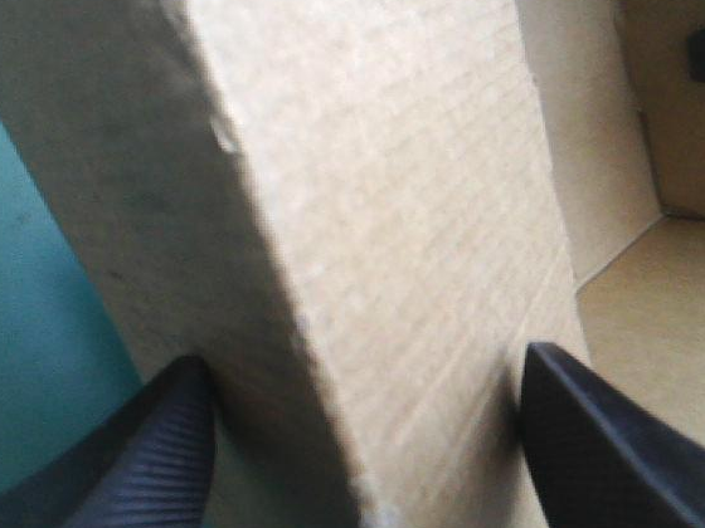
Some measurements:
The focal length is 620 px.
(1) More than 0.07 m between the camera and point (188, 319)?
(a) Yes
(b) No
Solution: a
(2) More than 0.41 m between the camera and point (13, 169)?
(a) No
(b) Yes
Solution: a
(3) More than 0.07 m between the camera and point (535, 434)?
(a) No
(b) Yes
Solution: b
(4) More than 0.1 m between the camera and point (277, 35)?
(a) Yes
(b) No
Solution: b
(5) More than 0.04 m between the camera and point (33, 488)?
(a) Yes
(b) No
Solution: a
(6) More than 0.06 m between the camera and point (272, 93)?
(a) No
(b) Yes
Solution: b
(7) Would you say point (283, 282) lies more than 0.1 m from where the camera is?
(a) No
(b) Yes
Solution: a
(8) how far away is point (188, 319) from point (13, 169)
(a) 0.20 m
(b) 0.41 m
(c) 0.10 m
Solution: a
